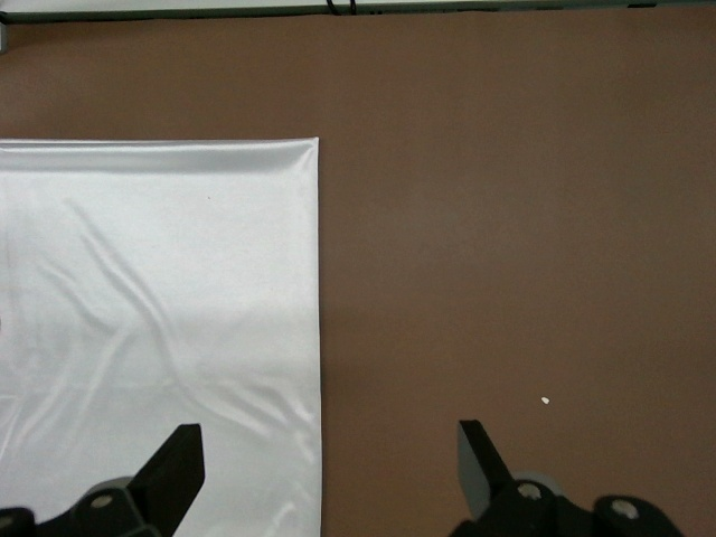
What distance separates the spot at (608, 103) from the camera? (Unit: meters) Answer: About 0.571 meters.
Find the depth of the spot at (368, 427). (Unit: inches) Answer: Roughly 22.8 inches.
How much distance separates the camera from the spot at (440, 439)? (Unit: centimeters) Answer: About 57.7 centimeters from the camera.
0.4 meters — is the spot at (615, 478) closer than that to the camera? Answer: No
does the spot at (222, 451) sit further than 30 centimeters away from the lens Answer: Yes
